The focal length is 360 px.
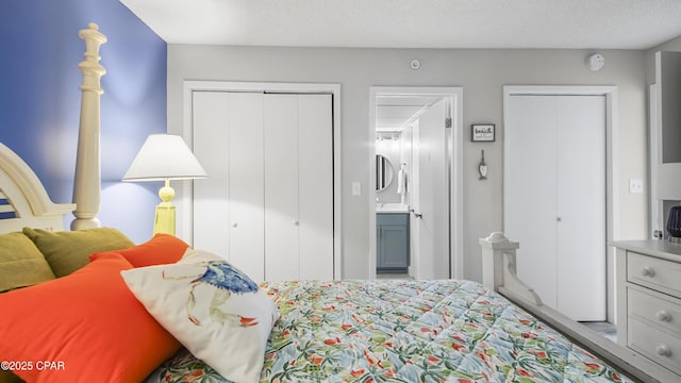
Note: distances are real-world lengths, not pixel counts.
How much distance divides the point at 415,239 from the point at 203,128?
268 centimetres

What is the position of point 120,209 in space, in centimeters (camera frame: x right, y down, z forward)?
(-151, 12, 244)

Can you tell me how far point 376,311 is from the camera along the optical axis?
54.9 inches

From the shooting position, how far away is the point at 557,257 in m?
3.29

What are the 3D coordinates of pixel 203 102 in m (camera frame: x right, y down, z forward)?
(-1.20, -0.78, 3.12)

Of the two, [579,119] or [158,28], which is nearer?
[158,28]

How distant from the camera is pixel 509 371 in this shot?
92 centimetres

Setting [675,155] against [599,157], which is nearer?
[675,155]

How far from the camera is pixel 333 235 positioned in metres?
3.19

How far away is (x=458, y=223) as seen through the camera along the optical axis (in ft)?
10.4

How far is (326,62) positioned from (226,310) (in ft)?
8.69

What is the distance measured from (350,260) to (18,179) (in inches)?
91.4

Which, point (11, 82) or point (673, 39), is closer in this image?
point (11, 82)

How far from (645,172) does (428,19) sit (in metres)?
2.44

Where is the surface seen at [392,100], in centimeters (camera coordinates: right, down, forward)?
(55, -96, 376)

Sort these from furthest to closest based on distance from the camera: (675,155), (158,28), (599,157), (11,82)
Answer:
(599,157), (158,28), (675,155), (11,82)

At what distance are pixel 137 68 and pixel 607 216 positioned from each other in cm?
416

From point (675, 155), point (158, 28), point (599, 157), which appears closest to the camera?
point (675, 155)

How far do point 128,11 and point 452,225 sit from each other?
9.98 feet

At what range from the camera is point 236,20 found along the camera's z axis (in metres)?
2.64

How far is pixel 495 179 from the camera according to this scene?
320cm

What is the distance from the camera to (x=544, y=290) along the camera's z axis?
328 centimetres

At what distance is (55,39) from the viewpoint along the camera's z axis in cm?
183
